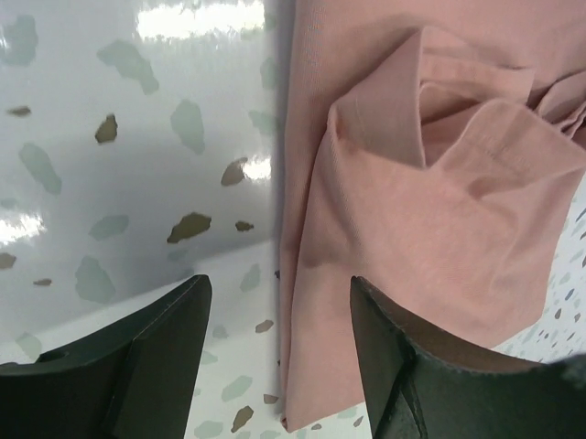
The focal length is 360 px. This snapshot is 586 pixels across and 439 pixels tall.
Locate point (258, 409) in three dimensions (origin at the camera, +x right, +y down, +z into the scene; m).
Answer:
(-0.025, 0.114, 0.217)

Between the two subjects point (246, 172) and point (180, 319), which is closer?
point (180, 319)

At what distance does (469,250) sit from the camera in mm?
214

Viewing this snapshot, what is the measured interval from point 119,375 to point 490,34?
0.662 ft

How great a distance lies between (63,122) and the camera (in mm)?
112

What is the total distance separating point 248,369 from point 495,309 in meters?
0.175

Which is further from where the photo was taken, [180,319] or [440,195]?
[440,195]

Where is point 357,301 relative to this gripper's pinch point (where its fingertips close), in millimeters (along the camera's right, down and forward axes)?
(29, 4, -19)

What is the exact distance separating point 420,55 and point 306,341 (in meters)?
0.141

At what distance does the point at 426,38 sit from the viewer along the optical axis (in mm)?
138

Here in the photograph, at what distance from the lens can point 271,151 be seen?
0.150 metres

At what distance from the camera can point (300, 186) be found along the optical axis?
0.154 m

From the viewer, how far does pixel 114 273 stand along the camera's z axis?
0.459 feet

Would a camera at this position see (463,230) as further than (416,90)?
Yes

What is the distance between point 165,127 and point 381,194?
0.097 meters

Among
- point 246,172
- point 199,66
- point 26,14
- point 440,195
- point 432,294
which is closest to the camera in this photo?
point 26,14

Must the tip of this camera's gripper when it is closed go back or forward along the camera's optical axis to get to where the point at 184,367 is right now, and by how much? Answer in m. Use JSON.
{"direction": "back", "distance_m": 0.036}

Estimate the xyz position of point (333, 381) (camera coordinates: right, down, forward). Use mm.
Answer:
(21, 95, 213)

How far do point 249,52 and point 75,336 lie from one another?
0.428 ft

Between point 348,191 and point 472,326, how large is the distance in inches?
6.38

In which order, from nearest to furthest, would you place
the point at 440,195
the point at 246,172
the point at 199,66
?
the point at 199,66, the point at 246,172, the point at 440,195

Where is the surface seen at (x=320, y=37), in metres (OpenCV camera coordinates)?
(0.008, -0.068, 0.130)

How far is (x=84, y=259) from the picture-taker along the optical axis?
13.2cm

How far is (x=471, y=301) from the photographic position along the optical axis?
232 millimetres

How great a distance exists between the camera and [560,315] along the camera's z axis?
0.402 meters

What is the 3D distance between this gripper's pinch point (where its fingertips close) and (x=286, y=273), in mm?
29

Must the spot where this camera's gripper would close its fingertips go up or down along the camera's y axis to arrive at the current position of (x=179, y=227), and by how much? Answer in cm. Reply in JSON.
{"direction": "up", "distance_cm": 2.2}
